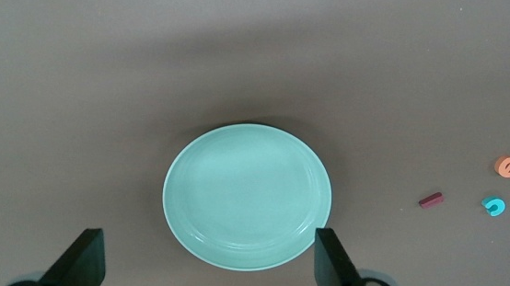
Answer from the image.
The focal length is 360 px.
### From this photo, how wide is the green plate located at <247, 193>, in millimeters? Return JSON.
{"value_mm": 195}

